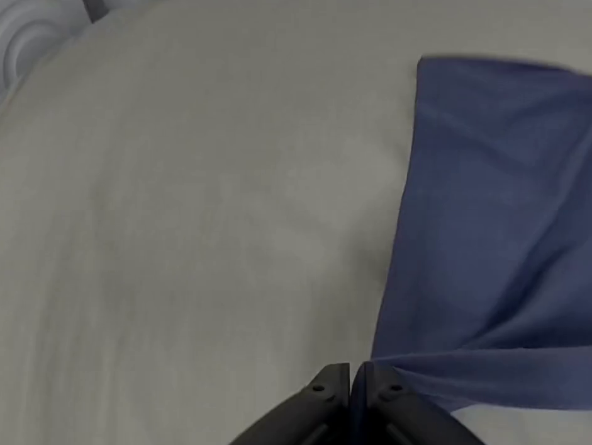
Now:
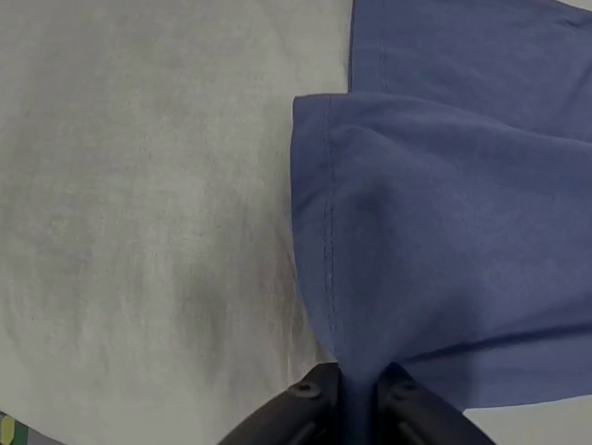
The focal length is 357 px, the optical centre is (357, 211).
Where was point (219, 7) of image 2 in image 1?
[222, 372]
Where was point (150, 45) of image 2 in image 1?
[150, 424]
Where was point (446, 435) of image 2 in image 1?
on the gripper
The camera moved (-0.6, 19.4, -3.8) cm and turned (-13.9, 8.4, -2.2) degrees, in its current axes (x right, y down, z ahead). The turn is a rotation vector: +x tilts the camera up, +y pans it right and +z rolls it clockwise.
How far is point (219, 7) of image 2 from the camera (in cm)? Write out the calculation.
In image 1: (222, 372)
Lens distortion: too large to triangulate
Depth: about 22.3 cm
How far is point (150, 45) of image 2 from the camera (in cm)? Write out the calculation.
In image 1: (150, 424)
Lens distortion: too large to triangulate
Depth: about 20.4 cm
